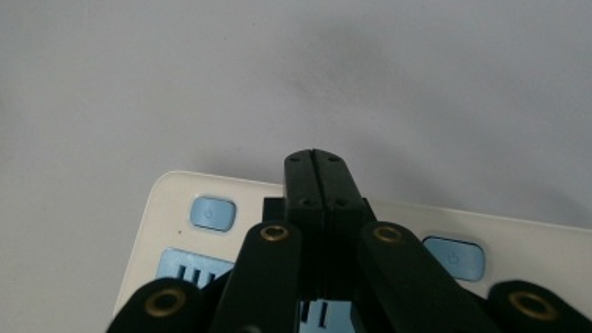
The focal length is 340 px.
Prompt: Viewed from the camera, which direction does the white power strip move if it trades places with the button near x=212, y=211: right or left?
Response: left

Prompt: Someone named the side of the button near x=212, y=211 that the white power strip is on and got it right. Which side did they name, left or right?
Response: right

